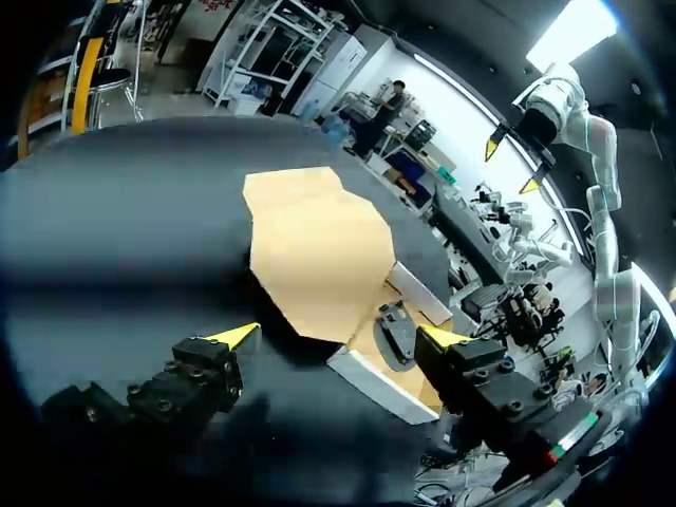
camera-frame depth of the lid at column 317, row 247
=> 0.7 feet
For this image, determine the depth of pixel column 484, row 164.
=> 12.2 feet
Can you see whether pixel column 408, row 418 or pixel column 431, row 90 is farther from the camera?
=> Pixel column 431, row 90
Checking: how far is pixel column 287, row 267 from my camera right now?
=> 0.6 feet
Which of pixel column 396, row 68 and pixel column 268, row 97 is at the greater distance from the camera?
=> Pixel column 396, row 68
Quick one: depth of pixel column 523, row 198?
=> 11.6 feet
